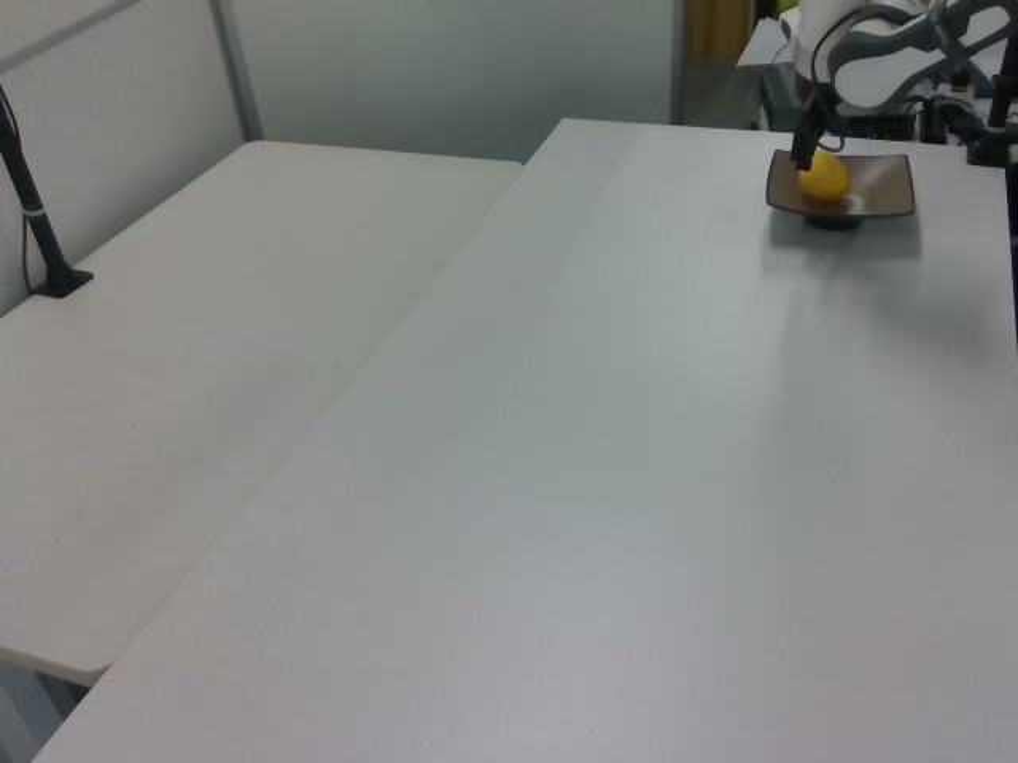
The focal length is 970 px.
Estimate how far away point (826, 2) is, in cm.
116.6
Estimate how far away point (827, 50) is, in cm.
122.7
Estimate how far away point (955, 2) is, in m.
1.019
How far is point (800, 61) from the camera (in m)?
1.272
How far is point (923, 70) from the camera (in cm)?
108.1
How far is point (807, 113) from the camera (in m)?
1.342
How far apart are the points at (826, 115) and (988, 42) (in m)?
0.338
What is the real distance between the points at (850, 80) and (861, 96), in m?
0.024
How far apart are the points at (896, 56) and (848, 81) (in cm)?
6.2
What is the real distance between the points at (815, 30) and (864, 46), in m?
0.128
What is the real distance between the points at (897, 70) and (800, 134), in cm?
24.8
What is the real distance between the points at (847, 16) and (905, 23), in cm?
8.6
